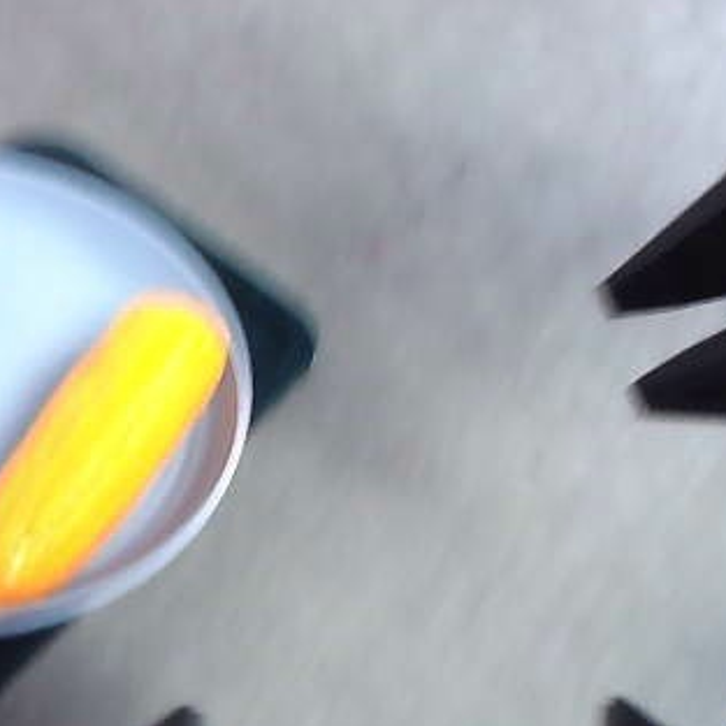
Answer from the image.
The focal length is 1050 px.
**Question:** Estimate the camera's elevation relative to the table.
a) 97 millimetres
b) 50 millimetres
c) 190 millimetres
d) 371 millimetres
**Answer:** d)

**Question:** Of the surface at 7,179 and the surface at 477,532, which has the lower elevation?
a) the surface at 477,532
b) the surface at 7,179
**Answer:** a)

